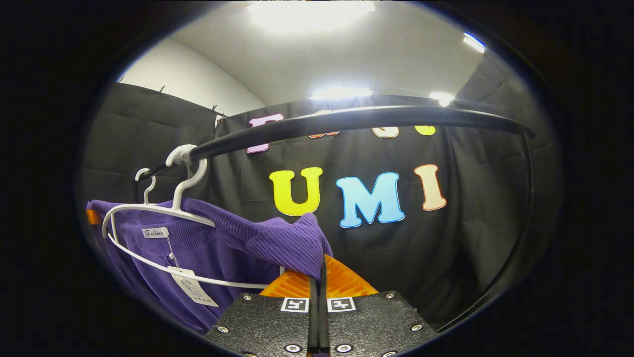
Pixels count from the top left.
(1) farther from camera: the spot at (x=302, y=188) or the purple cardigan seen at (x=277, y=240)? Reply in plain English.
Solution: Given the spot at (x=302, y=188) and the purple cardigan seen at (x=277, y=240), the farther one from the lens is the spot at (x=302, y=188).
(2) how about the spot at (x=225, y=235), is it farther than 20 centimeters from the camera
Write 1 for yes and 0 for no.
Solution: 0
(3) What distance is there between the spot at (x=225, y=235) and the purple cardigan seen at (x=277, y=240)? Reply in plain English.
Solution: The Euclidean distance from the spot at (x=225, y=235) to the purple cardigan seen at (x=277, y=240) measures 5.8 centimeters.
(4) Which is further into the scene, the spot at (x=289, y=115) or the spot at (x=427, y=137)? Reply in plain English.
Solution: Of the spot at (x=289, y=115) and the spot at (x=427, y=137), the one with the larger depth is the spot at (x=289, y=115).
(5) From where the camera stands, is the spot at (x=267, y=149) or the spot at (x=434, y=252) closer? Reply in plain English.
Solution: Out of the spot at (x=267, y=149) and the spot at (x=434, y=252), closest to the camera is the spot at (x=434, y=252).
